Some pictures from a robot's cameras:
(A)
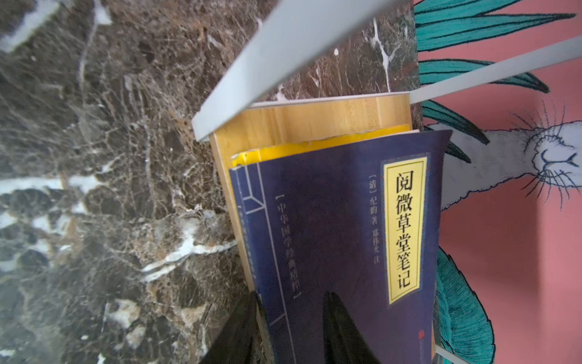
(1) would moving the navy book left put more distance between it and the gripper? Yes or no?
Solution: No.
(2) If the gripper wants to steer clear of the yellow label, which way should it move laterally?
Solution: Left.
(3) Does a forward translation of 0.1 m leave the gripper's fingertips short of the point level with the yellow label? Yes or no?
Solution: No.
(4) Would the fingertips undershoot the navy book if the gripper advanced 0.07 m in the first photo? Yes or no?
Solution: No.
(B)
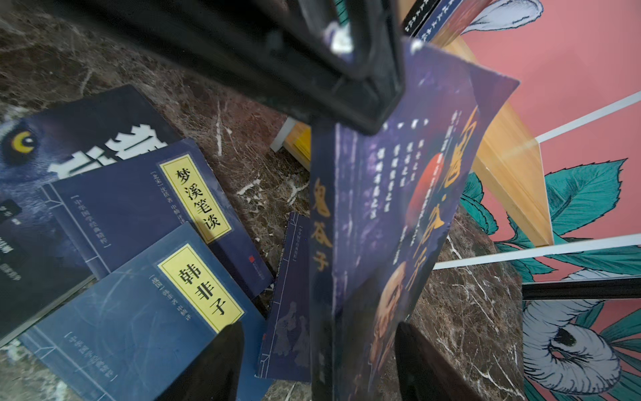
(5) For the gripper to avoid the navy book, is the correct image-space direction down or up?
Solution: Up.
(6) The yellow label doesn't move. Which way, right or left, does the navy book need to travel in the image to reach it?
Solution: Left.
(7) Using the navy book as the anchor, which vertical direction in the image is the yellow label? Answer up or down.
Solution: Up.
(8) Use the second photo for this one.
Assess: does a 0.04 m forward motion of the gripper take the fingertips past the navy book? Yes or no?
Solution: No.
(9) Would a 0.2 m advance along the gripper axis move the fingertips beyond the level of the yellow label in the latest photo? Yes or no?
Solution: Yes.
